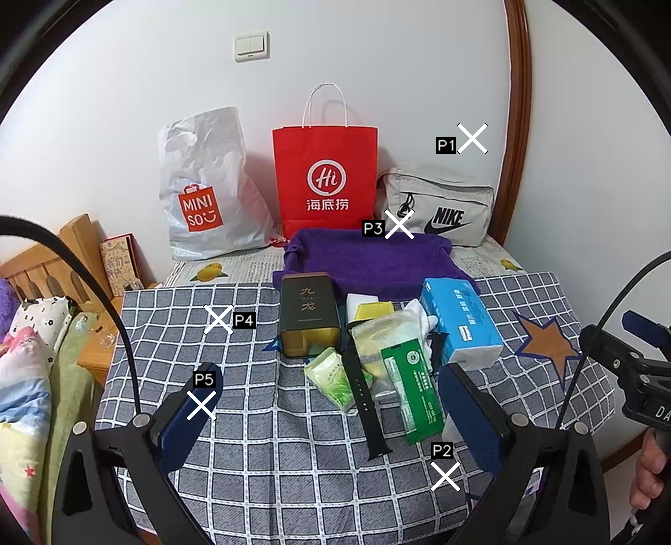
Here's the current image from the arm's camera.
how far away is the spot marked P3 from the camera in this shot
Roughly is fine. Approximately 59cm.
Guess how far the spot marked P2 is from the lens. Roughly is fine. Around 22cm.
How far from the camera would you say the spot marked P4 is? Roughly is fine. Close to 40cm.
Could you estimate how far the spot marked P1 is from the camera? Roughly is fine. Somewhere near 61cm.
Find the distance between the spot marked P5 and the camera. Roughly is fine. Close to 8cm.
